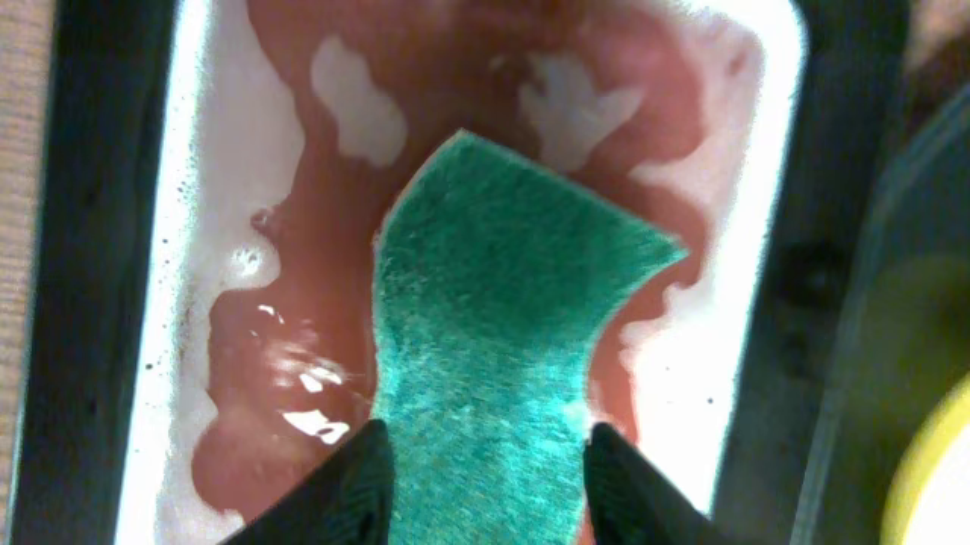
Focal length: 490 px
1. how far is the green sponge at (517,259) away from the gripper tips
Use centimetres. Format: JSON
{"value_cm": 4.7}
